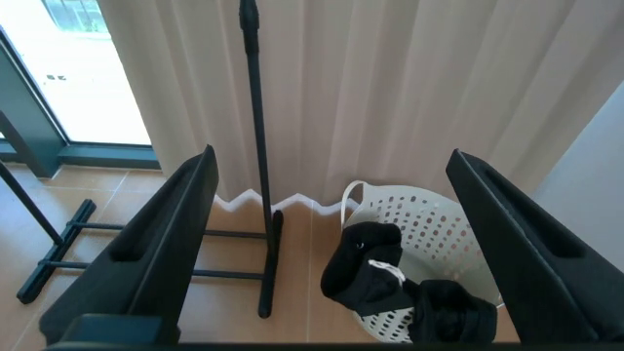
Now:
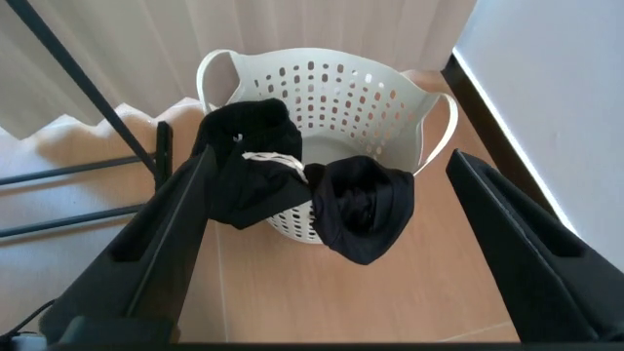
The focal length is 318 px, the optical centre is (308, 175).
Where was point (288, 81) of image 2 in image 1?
[392, 206]
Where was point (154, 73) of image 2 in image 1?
[287, 175]
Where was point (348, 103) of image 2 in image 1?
[436, 232]
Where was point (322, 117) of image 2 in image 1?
[410, 237]
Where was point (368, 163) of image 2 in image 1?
[454, 287]
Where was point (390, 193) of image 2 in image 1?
[477, 318]
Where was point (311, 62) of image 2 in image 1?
[414, 197]
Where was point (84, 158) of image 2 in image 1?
[215, 224]
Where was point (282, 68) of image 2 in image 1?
[391, 197]
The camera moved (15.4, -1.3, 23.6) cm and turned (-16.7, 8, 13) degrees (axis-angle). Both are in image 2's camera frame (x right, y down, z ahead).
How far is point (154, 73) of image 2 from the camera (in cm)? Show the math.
Match in image 1: (287, 175)
Lens distortion: small
With the camera's turn undone = (287, 175) rotated by (16.7, -8, -13) degrees = (230, 90)
Parallax in x = 230 - 154 = 76 px
Pixels from centre = 230 - 308 = -78 px
Depth = (focal length * move right - pixels from centre * move ahead) / parallax = (318 * 15.4 - (-78) * 23.6) / 76 = (4897.2 - (-1840.8)) / 76 = 6738 / 76 = 88.7 cm
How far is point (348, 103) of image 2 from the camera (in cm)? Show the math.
Match in image 1: (436, 232)
Lens distortion: small
With the camera's turn undone = (436, 232) rotated by (16.7, -8, -13) degrees = (386, 115)
Parallax in x = 386 - 348 = 38 px
Pixels from centre = 386 - 308 = 78 px
Depth = (focal length * move right - pixels from centre * move ahead) / parallax = (318 * 15.4 - 78 * 23.6) / 38 = (4897.2 - 1840.8) / 38 = 3056.4 / 38 = 80.4 cm
